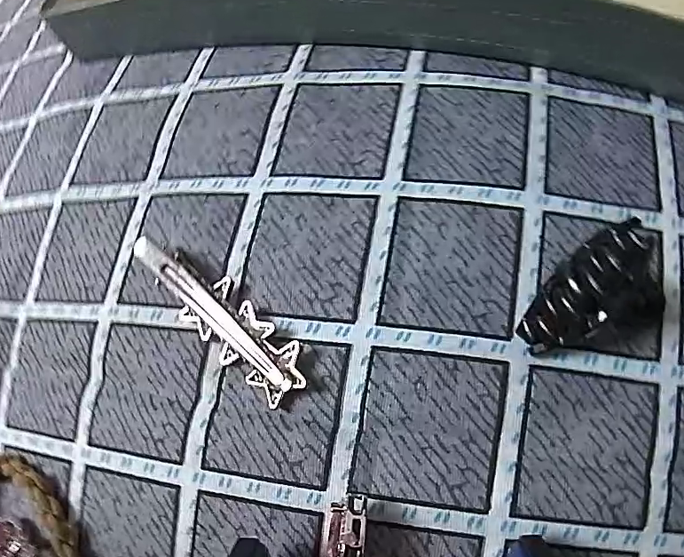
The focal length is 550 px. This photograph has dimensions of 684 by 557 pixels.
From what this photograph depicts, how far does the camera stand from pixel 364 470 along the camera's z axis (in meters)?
0.125

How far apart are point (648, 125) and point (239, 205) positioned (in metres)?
0.127

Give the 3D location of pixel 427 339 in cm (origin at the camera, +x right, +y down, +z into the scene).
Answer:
(2.1, 1.5, 13.5)

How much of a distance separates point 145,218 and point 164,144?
0.029 metres

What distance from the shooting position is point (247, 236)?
0.513ft

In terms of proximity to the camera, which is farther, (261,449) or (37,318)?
(37,318)

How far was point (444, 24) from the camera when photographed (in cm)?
15.7

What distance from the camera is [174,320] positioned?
0.152 m

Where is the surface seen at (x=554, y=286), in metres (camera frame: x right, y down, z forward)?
(0.049, 0.000, 0.120)

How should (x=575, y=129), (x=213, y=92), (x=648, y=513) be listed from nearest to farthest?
(x=648, y=513)
(x=575, y=129)
(x=213, y=92)

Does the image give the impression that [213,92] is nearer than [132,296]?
No

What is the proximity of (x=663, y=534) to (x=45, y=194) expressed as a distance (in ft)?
0.743

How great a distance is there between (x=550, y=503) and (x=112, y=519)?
0.387 ft

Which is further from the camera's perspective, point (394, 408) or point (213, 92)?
point (213, 92)

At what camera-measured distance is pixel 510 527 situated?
113 mm

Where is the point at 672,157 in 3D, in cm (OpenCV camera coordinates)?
(9.6, -4.2, 14.1)

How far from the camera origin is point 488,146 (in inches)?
6.01

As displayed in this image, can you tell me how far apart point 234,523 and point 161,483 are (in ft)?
0.079

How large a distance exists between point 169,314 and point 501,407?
95mm

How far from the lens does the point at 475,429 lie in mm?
124

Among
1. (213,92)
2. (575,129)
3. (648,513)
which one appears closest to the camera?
(648,513)

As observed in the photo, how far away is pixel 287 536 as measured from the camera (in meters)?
0.123

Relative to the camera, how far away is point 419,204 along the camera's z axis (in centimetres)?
14.9
